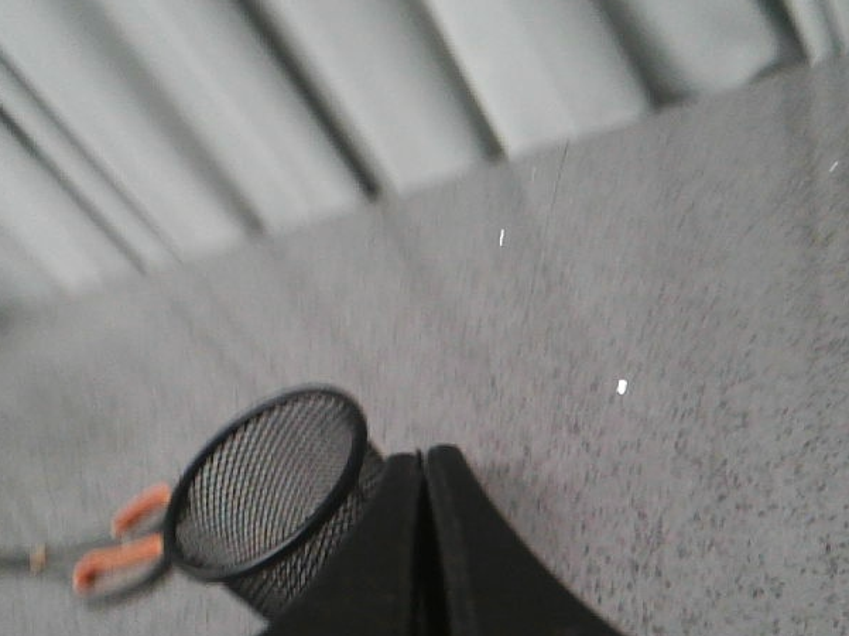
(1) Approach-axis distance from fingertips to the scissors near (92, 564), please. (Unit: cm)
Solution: Around 25.3 cm forward.
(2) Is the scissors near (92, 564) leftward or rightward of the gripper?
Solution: It's left for the scissors near (92, 564).
